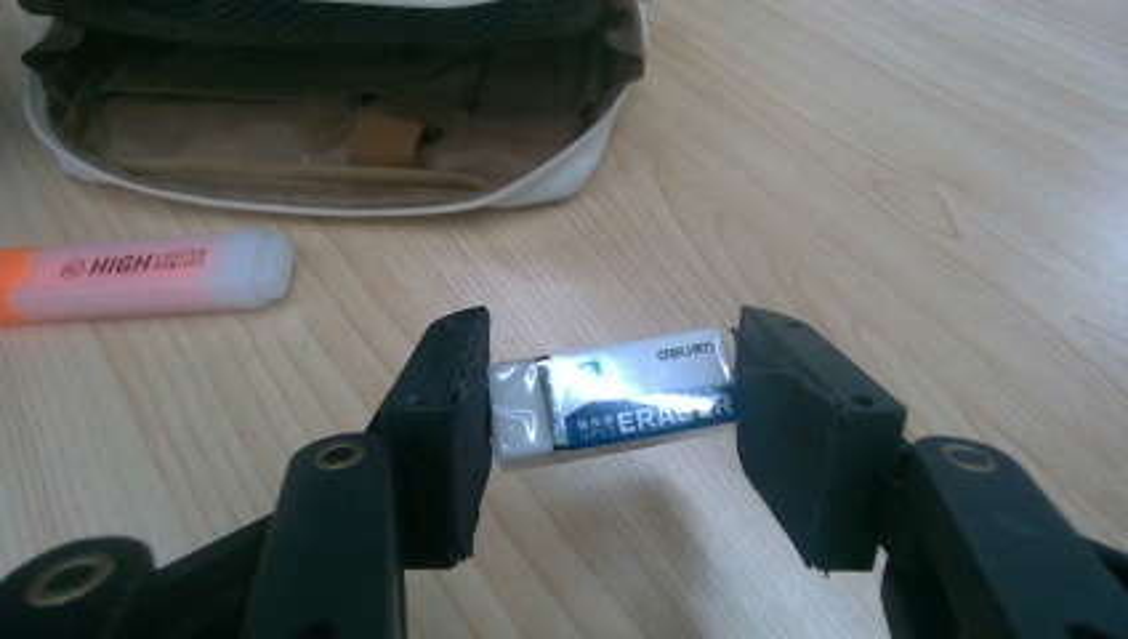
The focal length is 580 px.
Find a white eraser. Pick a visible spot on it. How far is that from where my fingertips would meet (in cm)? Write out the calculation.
Where the fingertips would meet: pixel (608, 352), depth: about 11.2 cm
White eraser: pixel (618, 392), depth: about 8.5 cm
Ahead = object depth - fingertip depth = 8.5 - 11.2 = -2.7 cm
Right of the fingertips: about -0.1 cm
Down from the fingertips: about 0.4 cm
Total distance = sqrt(ahead^2 + right^2 + down^2) = sqrt((-2.7)^2 + (-0.1)^2 + 0.4^2) = 2.7 cm
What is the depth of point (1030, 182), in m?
0.192
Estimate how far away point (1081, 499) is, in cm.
14.0
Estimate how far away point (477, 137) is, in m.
0.202
